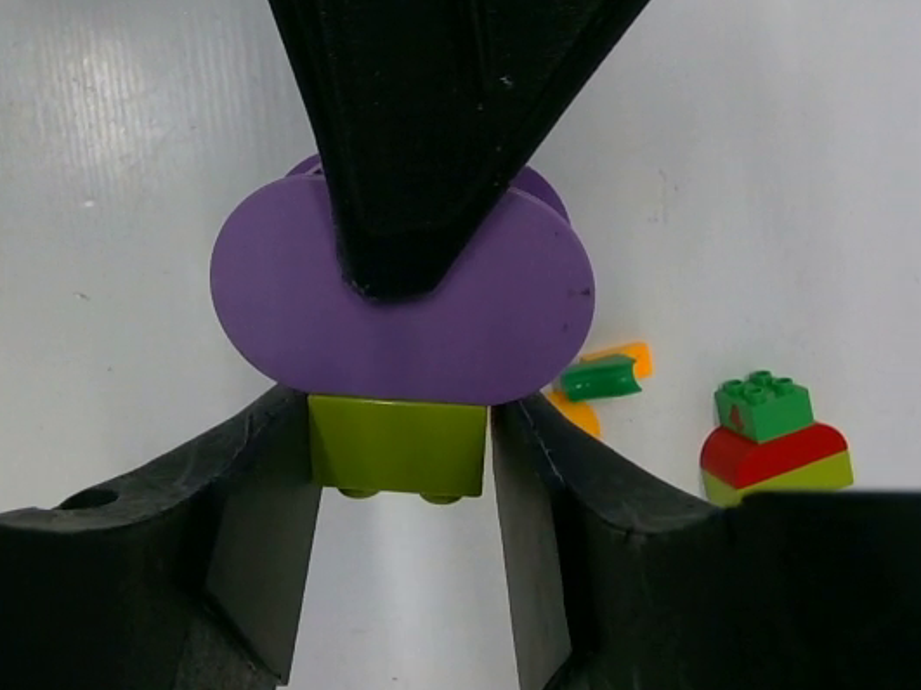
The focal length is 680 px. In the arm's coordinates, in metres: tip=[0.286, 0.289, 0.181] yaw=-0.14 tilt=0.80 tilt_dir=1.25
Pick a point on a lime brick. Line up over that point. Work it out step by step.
Lime brick: at (398, 446)
Spot straight below the gripper: (409, 375)
Offset right in the image ≈ -0.006 m
Offset up in the image ≈ -0.006 m
Image right, in the arm's axes = (cos(yaw), sin(yaw)) = (cos(-0.14), sin(-0.14)) = (0.990, -0.140)
Image up, in the arm's axes = (-sin(yaw), cos(yaw)) = (0.140, 0.990)
Move = offset right × image right + offset up × image up = -0.006 × (0.990, -0.140) + (-0.006) × (0.140, 0.990) = (-0.007, -0.005) m
New position = tip + move = (0.286, 0.289) + (-0.007, -0.005) = (0.279, 0.284) m
Distance to move = √((-0.007)² + (-0.005)²) = 0.009 m
Lined up before moving (within 0.02 m)? 0.009 < 0.02, so yes
